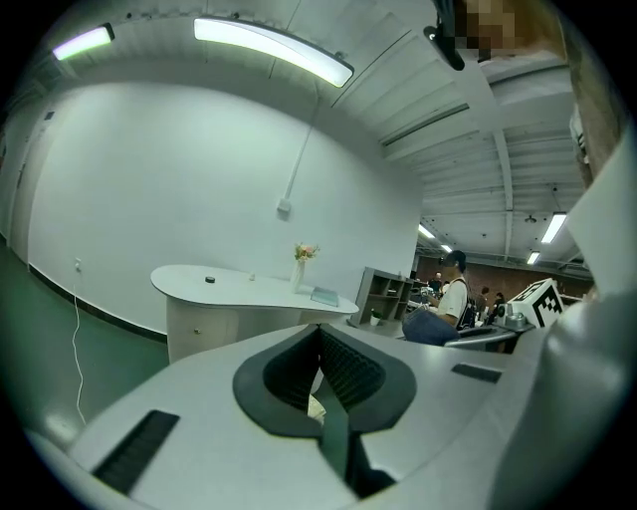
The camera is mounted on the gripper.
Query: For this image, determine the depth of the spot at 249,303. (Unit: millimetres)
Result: 589 millimetres
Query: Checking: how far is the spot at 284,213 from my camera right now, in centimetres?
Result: 115.8 centimetres
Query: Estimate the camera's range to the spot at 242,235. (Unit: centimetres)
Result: 103.3 centimetres
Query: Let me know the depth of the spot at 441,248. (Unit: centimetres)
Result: 449.0 centimetres
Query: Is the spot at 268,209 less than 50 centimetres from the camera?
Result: no
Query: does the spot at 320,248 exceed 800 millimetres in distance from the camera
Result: yes
